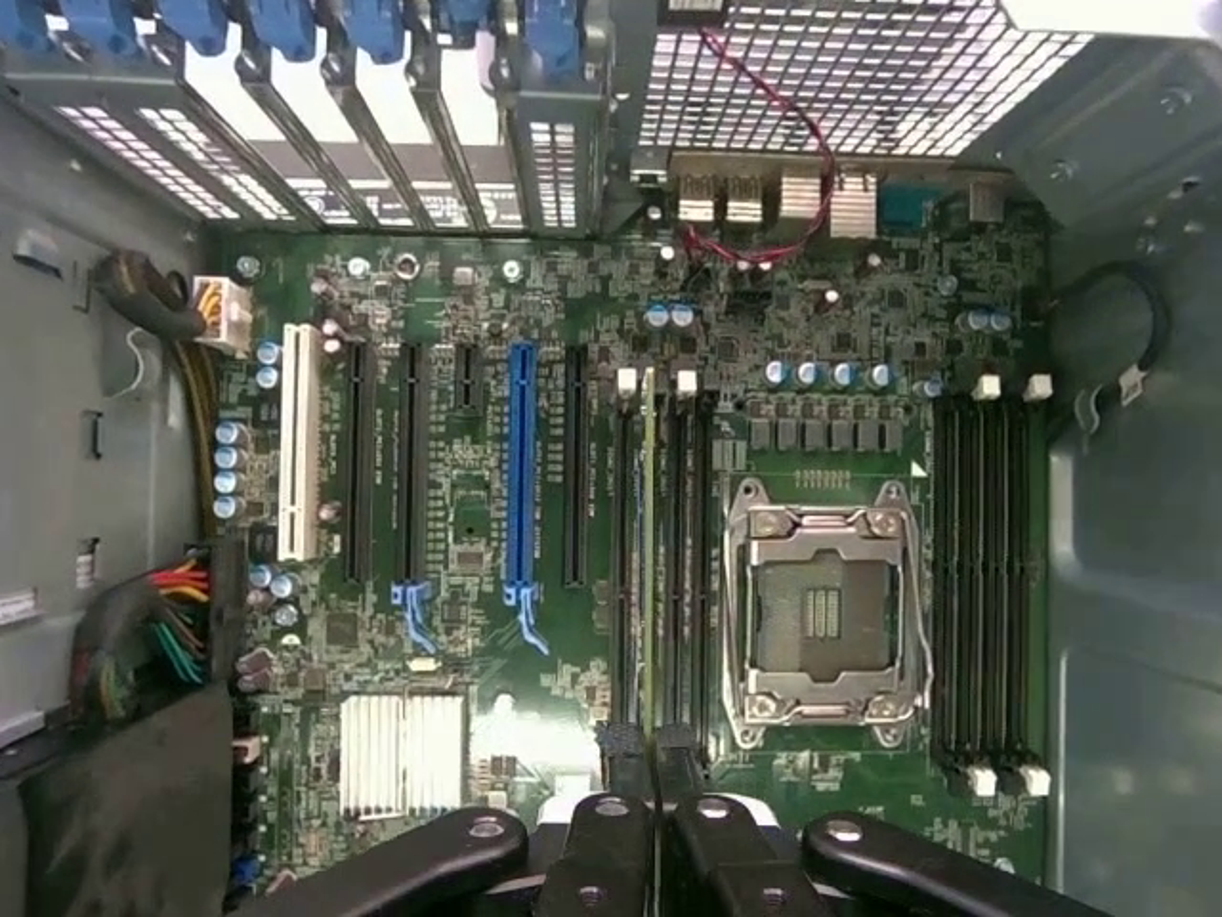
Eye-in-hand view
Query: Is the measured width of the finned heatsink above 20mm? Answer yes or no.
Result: Yes.
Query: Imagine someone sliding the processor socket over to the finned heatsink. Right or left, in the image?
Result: left
